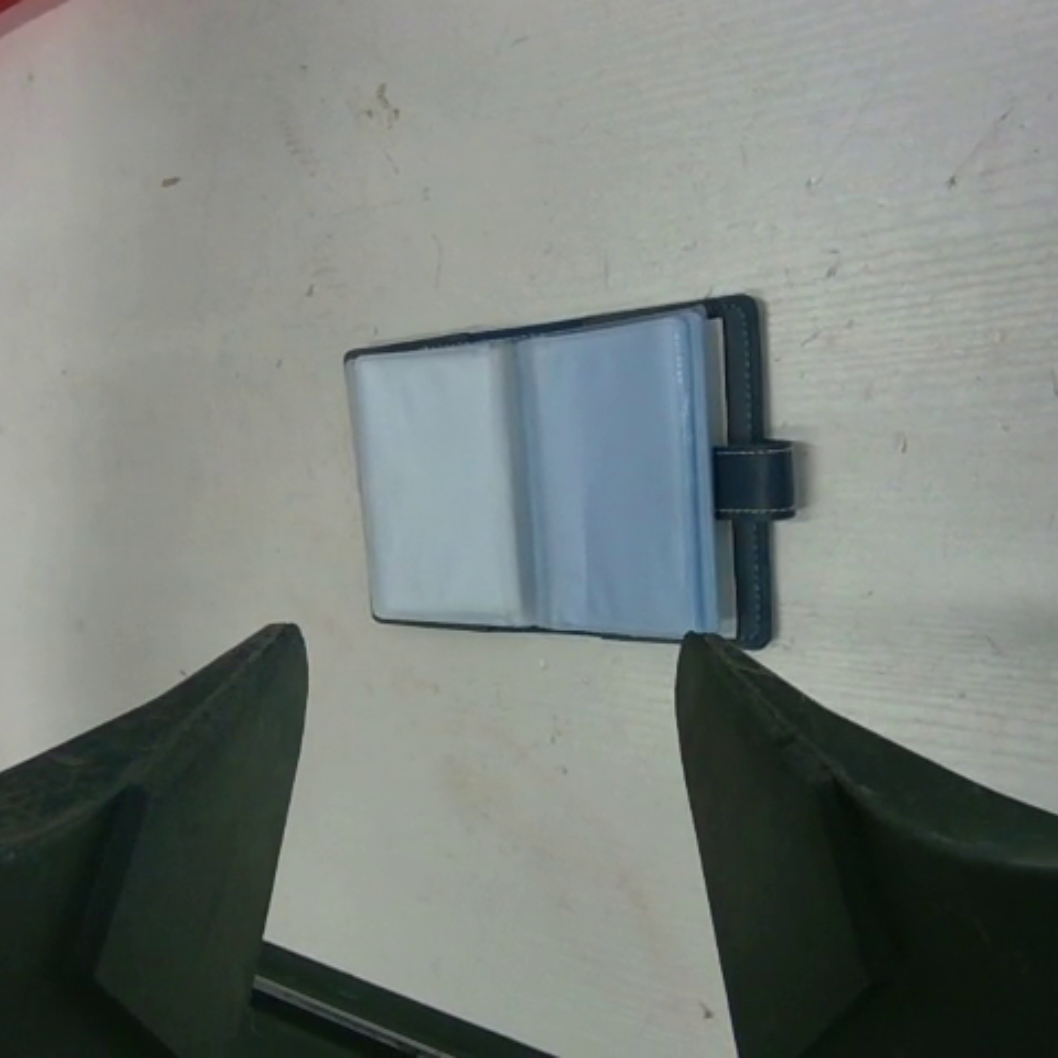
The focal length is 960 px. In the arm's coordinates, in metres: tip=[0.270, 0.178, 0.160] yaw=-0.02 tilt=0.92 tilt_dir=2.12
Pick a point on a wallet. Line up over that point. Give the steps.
Wallet: at (574, 474)
Where the gripper would land: (807, 530)
Offset right in the picture ≈ -0.073 m
Offset up in the picture ≈ 0.014 m
Picture right, in the arm's axes = (cos(yaw), sin(yaw)) = (cos(-0.02), sin(-0.02)) = (1.000, -0.020)
Picture up, in the arm's axes = (-sin(yaw), cos(yaw)) = (0.020, 1.000)
Move = offset right · picture right + offset up · picture up = -0.073 · (1.000, -0.020) + 0.014 · (0.020, 1.000) = (-0.073, 0.015) m
Goal = tip + move = (0.270, 0.178) + (-0.073, 0.015) = (0.197, 0.193) m
Distance to move = √((-0.073)² + 0.015²) = 0.075 m
Already lined up (within 0.02 m)? 0.075 ≥ 0.02, so no
